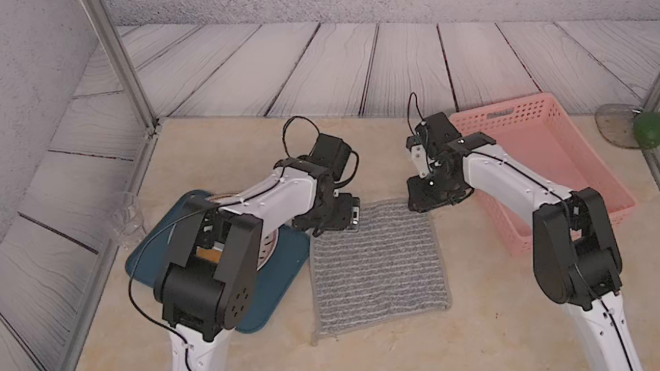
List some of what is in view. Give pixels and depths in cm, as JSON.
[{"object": "grey round coaster", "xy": [618, 123], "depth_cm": 122.9}, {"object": "green ball", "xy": [650, 129], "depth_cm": 116.4}]
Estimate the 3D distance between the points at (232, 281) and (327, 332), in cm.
38.9
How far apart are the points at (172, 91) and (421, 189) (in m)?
0.640
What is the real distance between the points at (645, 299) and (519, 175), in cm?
45.1
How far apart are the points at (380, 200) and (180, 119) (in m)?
0.537
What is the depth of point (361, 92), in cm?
121.6
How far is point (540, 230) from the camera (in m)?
0.636
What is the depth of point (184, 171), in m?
1.140
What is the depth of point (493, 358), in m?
0.877
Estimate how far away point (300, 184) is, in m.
0.718
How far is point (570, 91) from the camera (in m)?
1.221
